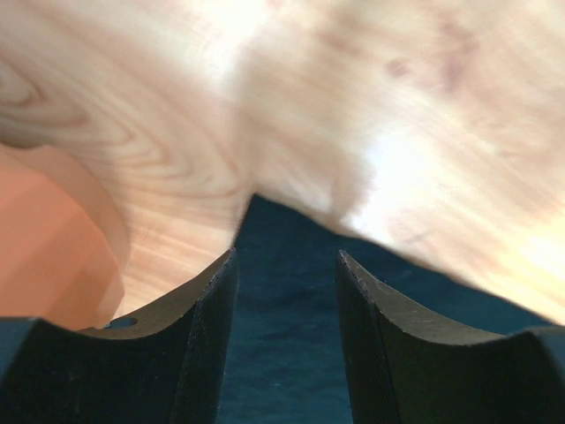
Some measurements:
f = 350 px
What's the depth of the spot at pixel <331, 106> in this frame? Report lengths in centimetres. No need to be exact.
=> 14
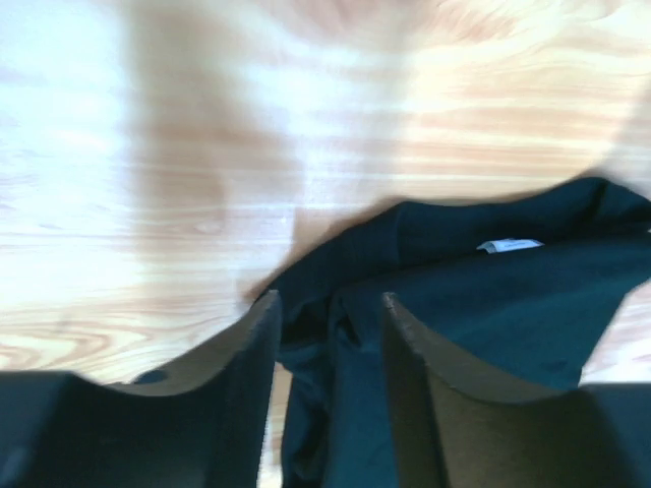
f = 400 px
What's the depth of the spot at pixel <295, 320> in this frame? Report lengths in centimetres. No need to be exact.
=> 21
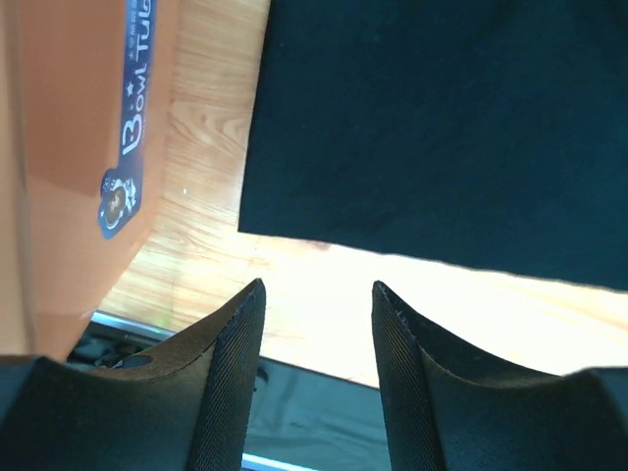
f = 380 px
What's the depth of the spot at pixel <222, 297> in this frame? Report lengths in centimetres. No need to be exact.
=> 29
